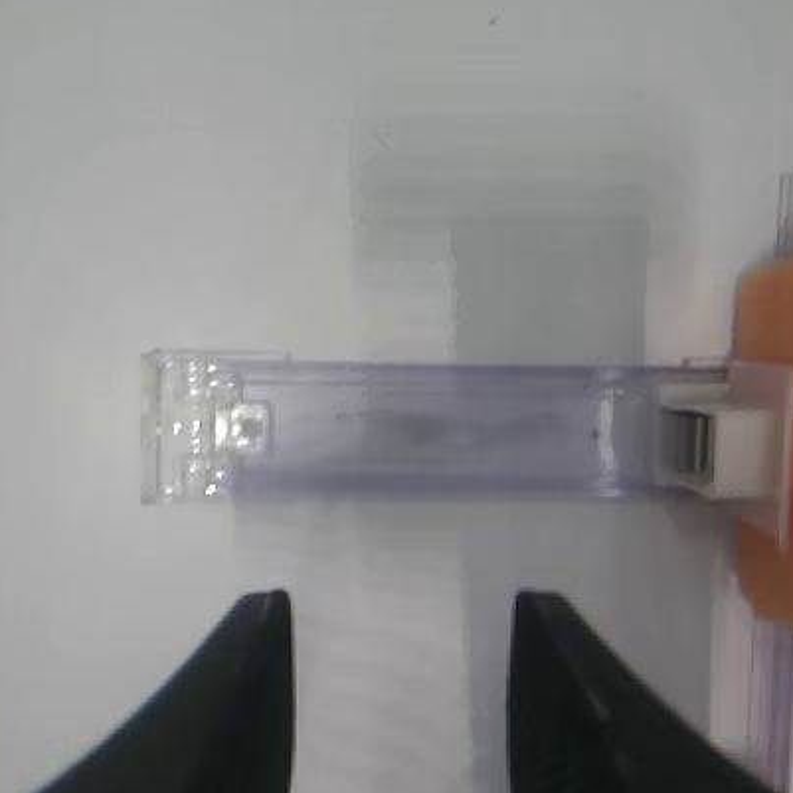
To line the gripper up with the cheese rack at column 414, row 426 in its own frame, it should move 0.5 cm to the right and 2.8 cm down.
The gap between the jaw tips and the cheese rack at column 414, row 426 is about 13.9 cm.
